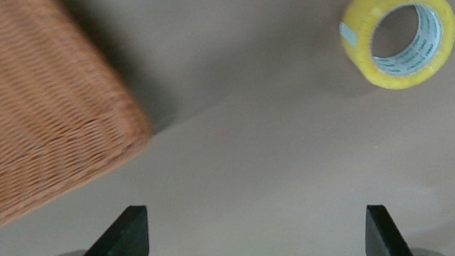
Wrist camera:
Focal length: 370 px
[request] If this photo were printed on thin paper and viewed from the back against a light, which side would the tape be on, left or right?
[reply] Left
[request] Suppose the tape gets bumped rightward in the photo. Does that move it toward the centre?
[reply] No
